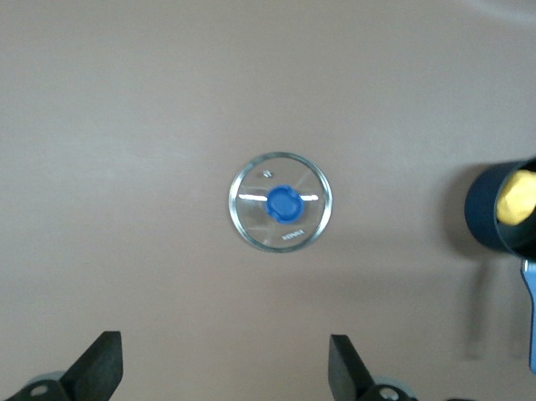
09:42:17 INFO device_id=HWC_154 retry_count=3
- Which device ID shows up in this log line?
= HWC_154
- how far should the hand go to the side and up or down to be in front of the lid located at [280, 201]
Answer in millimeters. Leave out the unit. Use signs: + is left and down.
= [-60, -59]
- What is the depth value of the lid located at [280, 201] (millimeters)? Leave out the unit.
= 550
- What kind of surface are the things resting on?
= A plain, pale greyish-beige surface
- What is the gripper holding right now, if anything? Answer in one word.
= Nothing
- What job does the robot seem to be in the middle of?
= Possibly putting a lid on a pot
